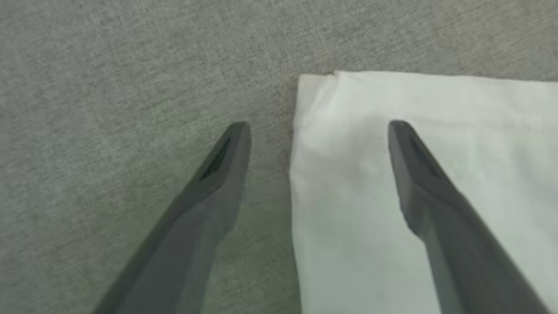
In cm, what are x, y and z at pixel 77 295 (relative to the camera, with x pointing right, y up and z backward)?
(-5.6, -3.8, -10.4)

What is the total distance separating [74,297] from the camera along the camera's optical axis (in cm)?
10.4

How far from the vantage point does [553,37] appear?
3.71 inches

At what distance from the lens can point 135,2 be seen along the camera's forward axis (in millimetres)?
96

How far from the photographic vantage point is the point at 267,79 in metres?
0.097

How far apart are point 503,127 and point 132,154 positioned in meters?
0.107

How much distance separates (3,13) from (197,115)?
0.063m

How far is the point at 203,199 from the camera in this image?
0.272ft

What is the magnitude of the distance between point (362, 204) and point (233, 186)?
3.8 centimetres

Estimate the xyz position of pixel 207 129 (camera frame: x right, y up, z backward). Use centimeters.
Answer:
(-2.0, 0.8, -9.9)

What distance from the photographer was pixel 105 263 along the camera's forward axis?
0.338 feet

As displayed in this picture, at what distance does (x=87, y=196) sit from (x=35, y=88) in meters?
0.034

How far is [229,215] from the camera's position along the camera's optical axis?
0.299ft

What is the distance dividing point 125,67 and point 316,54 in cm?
5.4

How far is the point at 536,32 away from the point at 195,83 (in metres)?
0.103

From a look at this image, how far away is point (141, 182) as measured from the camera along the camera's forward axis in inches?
3.95

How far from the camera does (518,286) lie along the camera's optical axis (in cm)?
6.0

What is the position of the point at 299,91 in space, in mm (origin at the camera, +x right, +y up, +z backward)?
(6, 19, -98)
